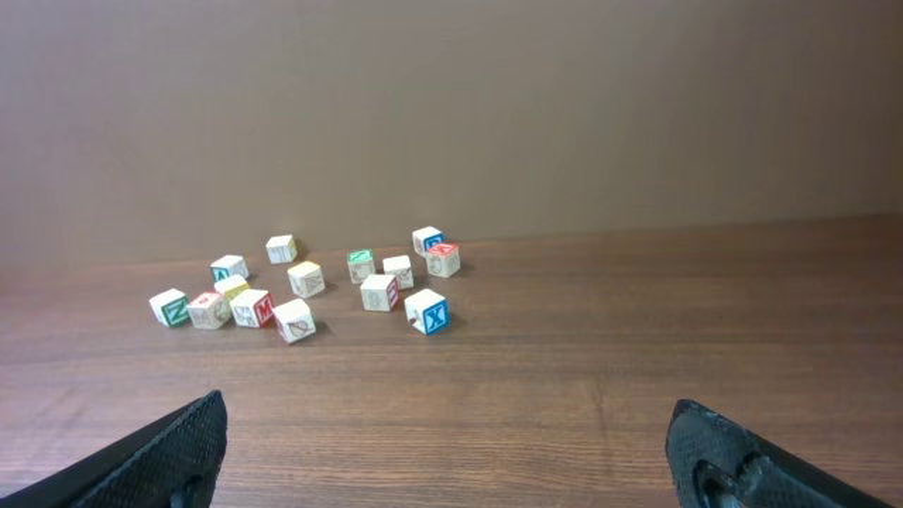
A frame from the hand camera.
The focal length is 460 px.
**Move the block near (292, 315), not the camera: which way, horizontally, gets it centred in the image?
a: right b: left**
a

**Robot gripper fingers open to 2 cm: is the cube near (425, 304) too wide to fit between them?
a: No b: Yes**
b

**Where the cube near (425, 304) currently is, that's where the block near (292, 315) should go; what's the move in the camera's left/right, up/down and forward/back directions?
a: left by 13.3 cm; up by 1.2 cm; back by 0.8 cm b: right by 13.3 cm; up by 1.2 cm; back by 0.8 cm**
b

